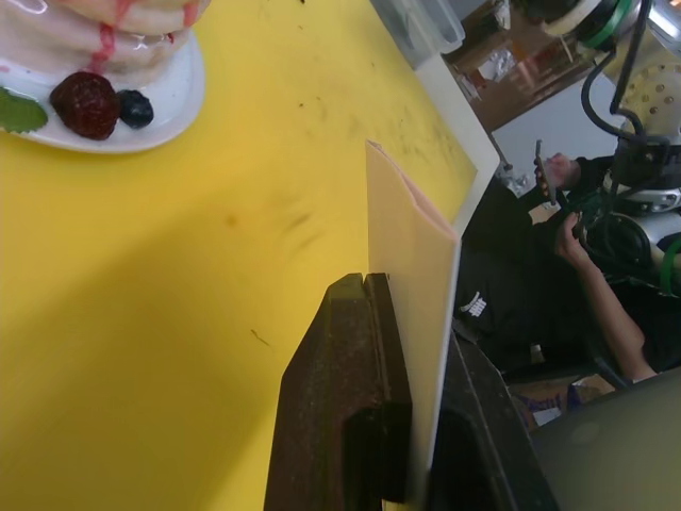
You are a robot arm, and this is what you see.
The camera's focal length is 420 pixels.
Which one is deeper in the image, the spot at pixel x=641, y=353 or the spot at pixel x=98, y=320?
spot at pixel x=641, y=353
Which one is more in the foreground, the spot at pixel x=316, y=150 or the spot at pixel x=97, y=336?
spot at pixel x=97, y=336
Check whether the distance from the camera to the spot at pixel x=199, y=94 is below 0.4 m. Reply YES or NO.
YES
